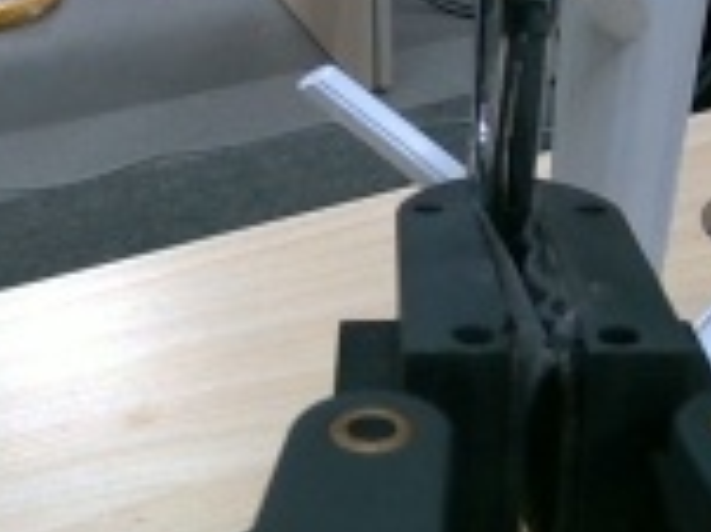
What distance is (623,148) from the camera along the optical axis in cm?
14.7

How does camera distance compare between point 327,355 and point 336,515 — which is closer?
point 336,515

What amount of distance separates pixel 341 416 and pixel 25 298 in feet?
1.09

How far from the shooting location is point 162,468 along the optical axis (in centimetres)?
32.0

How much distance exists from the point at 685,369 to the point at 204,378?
0.923ft

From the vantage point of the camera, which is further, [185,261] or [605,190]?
[185,261]

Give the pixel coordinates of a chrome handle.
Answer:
(510, 30)

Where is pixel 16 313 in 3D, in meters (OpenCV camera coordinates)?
(-0.121, 0.016, 0.378)

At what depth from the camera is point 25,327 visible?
372 mm

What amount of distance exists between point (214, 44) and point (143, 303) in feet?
5.44

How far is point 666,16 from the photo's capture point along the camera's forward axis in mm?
134

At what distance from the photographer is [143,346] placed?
36.2 cm

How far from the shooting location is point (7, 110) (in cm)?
178.1

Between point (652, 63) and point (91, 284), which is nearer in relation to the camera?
point (652, 63)

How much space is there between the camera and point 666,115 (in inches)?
5.67

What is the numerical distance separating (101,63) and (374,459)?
6.379ft

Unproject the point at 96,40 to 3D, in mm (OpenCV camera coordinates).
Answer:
(-501, -441, 1997)

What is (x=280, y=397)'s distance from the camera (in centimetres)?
34.1
